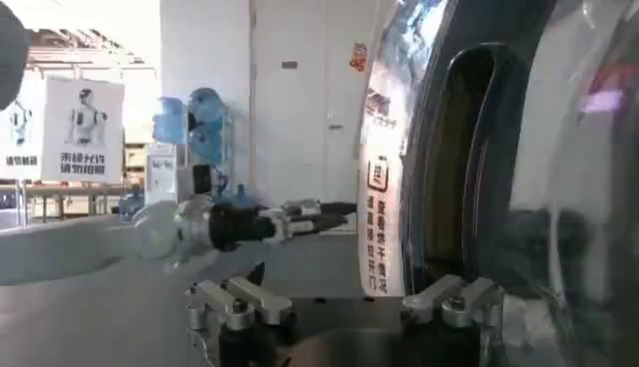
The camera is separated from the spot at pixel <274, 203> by 3.9 m.
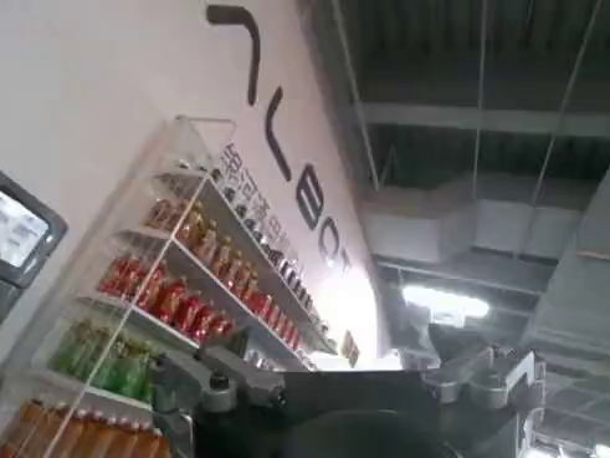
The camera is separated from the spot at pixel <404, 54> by 4.3 m.
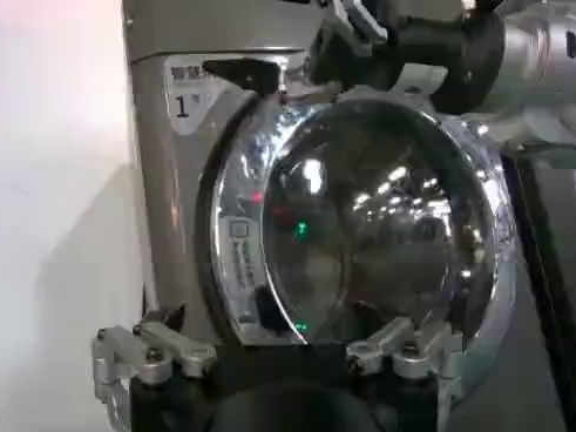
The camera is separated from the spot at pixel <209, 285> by 0.5 m.
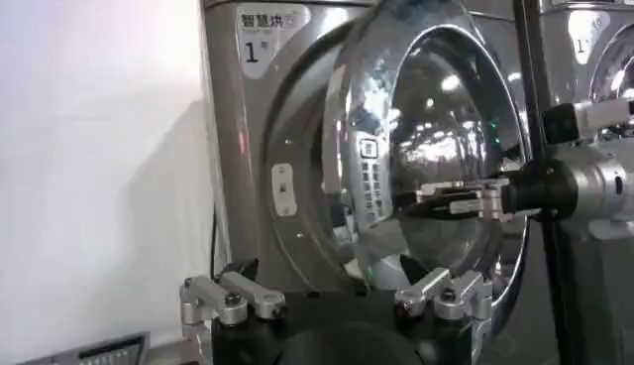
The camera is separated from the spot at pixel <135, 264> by 1.1 m.
